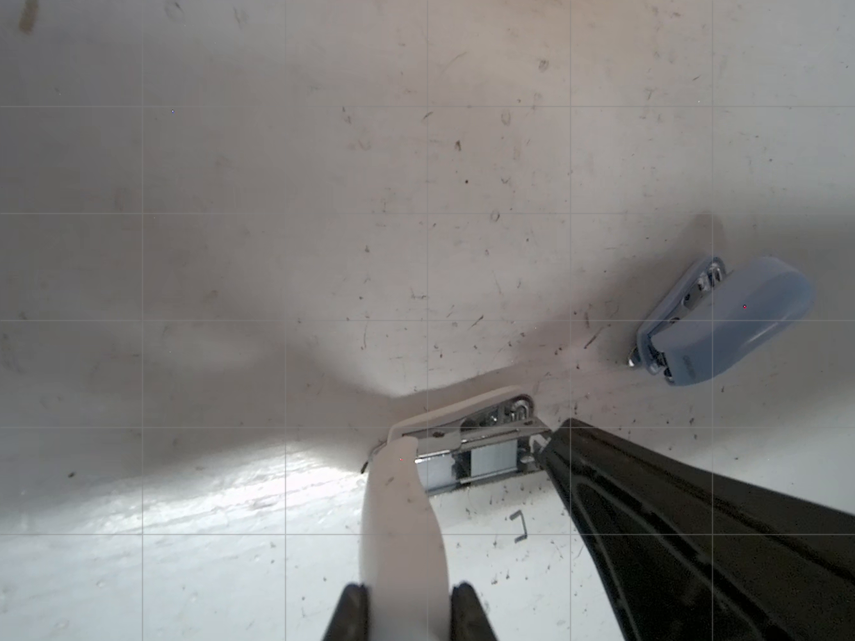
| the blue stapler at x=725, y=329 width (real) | 0.040 m |
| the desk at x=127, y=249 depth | 0.106 m |
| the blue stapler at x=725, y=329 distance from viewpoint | 0.162 m |
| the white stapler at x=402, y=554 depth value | 0.091 m |
